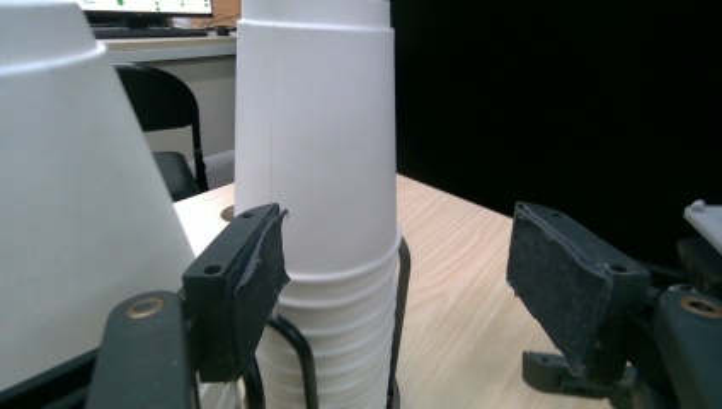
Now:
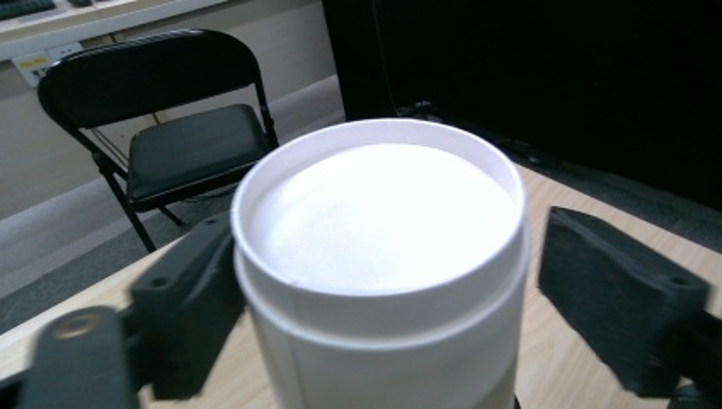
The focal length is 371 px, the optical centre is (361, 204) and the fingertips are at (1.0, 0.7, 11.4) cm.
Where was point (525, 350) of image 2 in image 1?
[424, 298]
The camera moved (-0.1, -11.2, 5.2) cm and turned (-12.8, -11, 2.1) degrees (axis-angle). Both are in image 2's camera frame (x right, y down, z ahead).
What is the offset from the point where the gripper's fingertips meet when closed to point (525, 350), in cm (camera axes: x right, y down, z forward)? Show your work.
Same point in image 1: (424, 298)
Lens distortion: small
Corrected for the turn = (424, 298) rotated by (12.8, 11, -2.1) degrees = (500, 212)
Parallax in y = 212 - 350 = -138 px
Pixels from centre = 212 - 204 = 8 px
Depth = (focal length * move down - pixels from centre * move ahead) / parallax = (371 * (-11.2) - 8 * 5.2) / (-138) = (-4155.2 - 41.6) / (-138) = -4196.8 / (-138) = 30.4 cm
Right of the camera = (x - centre x) * depth / focal length = (525 - 361) * 30.4 / 371 = 13.4 cm
Down from the camera = (y - centre y) * depth / focal length = (350 - 204) * 30.4 / 371 = 12.0 cm
From the fingertips = (right, down, depth) - fingertips = (13.4, 12.0, 30.4) - (1.0, 0.7, 11.4) = (12.4, 11.3, 19.0) cm
Is that point where the fingertips would close? no
